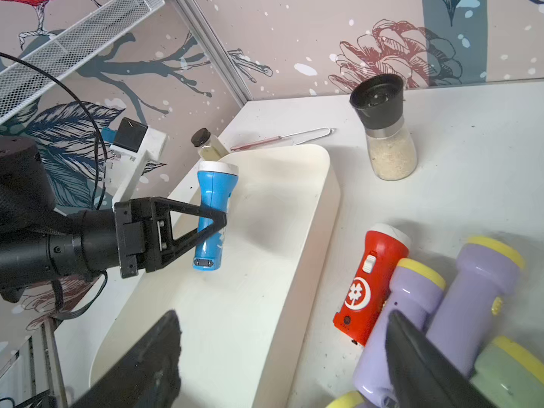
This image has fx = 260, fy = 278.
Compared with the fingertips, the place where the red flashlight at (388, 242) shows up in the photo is higher.
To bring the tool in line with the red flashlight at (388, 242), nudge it right.
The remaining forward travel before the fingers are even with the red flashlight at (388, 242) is 0.16 m.
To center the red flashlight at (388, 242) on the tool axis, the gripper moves 0.11 m to the right and 0.09 m down.
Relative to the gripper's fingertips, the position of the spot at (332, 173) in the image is higher.
